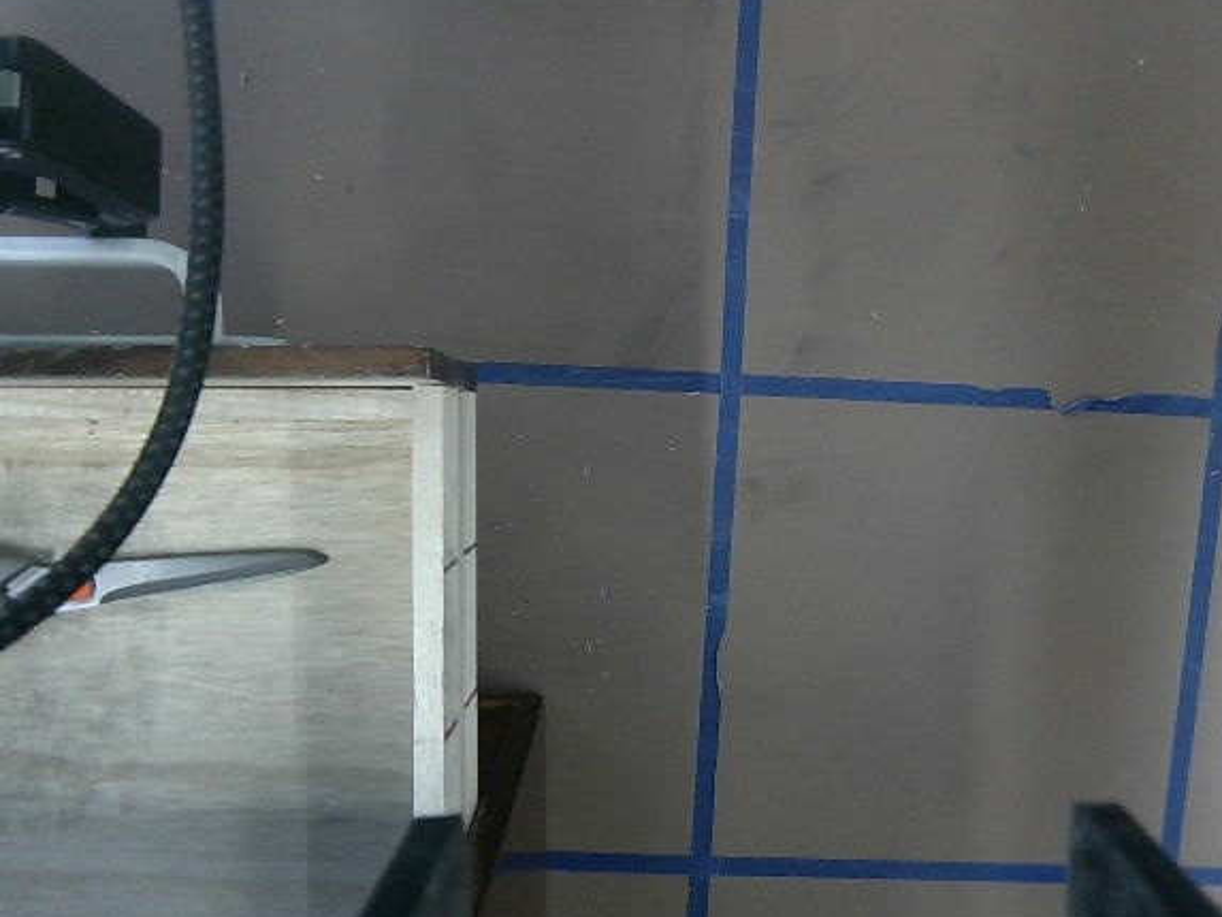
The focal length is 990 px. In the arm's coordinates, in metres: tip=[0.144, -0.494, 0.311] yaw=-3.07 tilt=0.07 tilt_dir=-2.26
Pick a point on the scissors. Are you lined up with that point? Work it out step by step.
Scissors: at (150, 574)
Where the gripper would land: (685, 557)
Error right in the picture ~ -0.190 m
Error up in the picture ~ 0.016 m
Picture right, in the arm's axes = (cos(yaw), sin(yaw)) = (cos(-3.07), sin(-3.07)) = (-0.997, -0.072)
Picture up, in the arm's axes = (-sin(yaw), cos(yaw)) = (0.072, -0.997)
Move = error right * picture right + error up * picture up = -0.190 * (-0.997, -0.072) + 0.016 * (0.072, -0.997) = (0.191, -0.002) m
Goal = tip + move = (0.144, -0.494) + (0.191, -0.002) = (0.335, -0.496) m
Length of the move = sqrt(0.191**2 + (-0.002)**2) = 0.191 m
Lined up (within 0.02 m)? 0.191 >= 0.02, so no
